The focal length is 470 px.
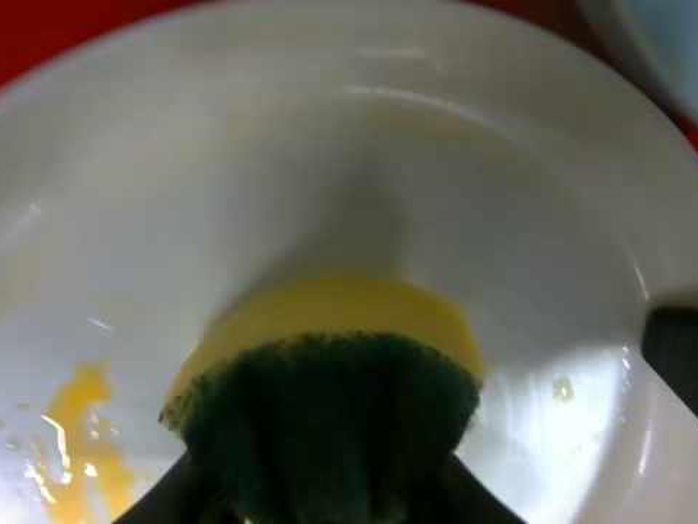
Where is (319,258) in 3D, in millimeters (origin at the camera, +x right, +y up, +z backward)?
(-6, 1, -96)

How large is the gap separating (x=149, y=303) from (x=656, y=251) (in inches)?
4.40

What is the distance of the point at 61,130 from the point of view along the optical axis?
0.078m

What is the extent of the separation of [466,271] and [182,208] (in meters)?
0.061

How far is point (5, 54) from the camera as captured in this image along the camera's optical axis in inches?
2.91

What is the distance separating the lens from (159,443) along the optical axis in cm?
9.6

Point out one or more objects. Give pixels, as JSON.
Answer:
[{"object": "sponge", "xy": [327, 382]}]

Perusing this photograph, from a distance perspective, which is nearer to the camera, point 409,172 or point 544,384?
point 409,172

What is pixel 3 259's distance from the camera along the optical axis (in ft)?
0.267

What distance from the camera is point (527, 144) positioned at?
100 mm

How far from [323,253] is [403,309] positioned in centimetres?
2.1

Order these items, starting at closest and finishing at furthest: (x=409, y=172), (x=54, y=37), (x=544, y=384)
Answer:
(x=54, y=37)
(x=409, y=172)
(x=544, y=384)

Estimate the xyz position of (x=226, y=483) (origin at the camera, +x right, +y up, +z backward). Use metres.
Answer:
(-0.018, -0.032, -0.067)

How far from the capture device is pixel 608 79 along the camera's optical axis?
0.094 m

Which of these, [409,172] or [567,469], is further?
[567,469]

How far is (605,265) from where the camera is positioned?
0.370 feet

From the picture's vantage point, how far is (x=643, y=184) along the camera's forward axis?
0.105 m

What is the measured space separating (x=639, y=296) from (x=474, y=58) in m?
0.070
